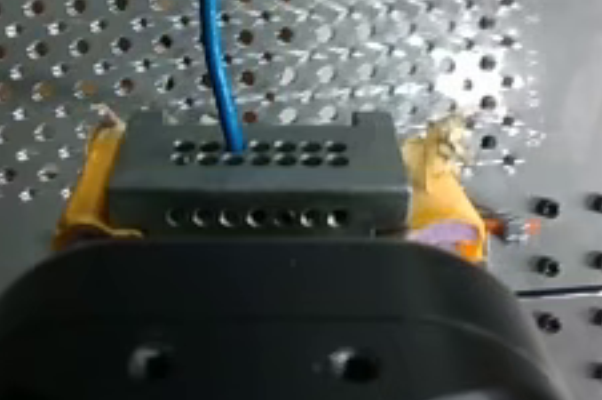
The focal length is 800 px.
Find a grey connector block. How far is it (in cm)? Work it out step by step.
Location: (315, 182)
Edges: (113, 174), (406, 174)
Size in pixels = 406 − 113 = 293 px
Real size ≈ 4.4 cm
Depth = focal length × real size / size in pixels = 800 × 4.4 / 293 = 12.0 cm
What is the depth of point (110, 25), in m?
0.391
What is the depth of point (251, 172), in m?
0.120
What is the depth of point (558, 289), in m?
0.418
